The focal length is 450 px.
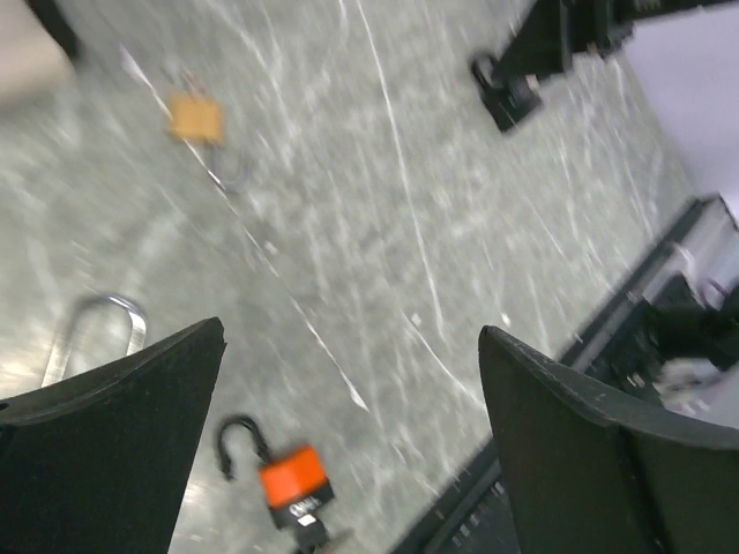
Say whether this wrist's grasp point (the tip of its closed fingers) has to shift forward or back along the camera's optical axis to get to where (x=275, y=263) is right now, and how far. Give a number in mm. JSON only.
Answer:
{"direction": "forward", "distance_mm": 204}

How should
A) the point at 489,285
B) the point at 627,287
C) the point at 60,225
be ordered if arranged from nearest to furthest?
the point at 60,225
the point at 489,285
the point at 627,287

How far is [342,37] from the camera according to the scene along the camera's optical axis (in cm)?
41.2

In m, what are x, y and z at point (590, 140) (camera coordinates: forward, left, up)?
(0.559, -0.277, 0.174)

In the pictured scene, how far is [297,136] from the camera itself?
1.238 feet

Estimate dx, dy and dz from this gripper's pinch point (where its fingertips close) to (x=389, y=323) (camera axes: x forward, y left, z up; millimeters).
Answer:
(242, -25, -20)

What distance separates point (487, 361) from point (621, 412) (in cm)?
5.9

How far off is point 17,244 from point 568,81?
0.589 meters

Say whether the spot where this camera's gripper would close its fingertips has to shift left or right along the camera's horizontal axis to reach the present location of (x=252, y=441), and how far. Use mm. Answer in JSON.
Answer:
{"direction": "left", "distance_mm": 78}

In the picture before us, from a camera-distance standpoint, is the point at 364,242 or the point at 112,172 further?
the point at 364,242

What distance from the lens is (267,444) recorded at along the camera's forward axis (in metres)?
0.331

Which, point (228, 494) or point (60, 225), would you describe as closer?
point (60, 225)

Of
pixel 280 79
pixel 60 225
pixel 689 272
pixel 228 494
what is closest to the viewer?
pixel 60 225

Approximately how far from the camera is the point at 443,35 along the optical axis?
0.471m

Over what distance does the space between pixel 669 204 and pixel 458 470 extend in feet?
1.595

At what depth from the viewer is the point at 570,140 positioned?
1.775 feet

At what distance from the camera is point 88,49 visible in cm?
31.3

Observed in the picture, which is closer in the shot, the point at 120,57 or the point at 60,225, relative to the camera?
the point at 60,225

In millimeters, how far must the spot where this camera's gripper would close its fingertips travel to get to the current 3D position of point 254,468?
224

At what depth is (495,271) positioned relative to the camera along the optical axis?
1.494 feet

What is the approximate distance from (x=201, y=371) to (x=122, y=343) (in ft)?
0.662

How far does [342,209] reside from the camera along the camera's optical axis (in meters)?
0.386

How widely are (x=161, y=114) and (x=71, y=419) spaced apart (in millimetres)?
311

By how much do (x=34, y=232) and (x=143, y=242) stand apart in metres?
0.063

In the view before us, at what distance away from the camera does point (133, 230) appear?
31.0 cm

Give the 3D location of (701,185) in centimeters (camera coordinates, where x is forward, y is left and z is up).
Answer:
(68.6, -51.2, 14.5)

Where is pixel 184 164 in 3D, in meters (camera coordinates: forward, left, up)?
(0.332, 0.136, 0.085)
